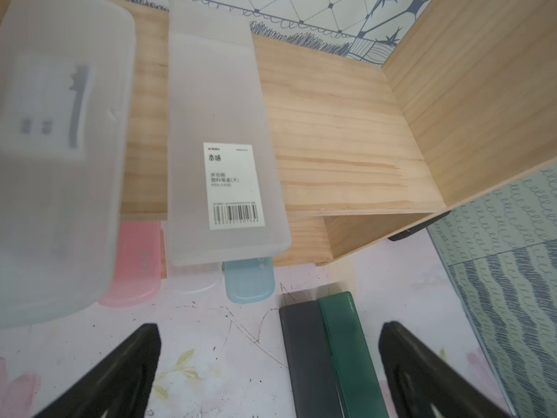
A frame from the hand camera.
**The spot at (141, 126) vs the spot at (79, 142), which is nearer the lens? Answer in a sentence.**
Comparing how far the spot at (141, 126) and the spot at (79, 142) are from the camera, the nearer is the spot at (79, 142).

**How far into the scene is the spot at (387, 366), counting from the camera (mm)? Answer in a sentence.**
The z-distance from the camera to the spot at (387, 366) is 102 millimetres.

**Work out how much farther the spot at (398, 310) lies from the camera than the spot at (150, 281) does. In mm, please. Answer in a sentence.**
In this image, the spot at (398, 310) is behind the spot at (150, 281) by roughly 216 millimetres.

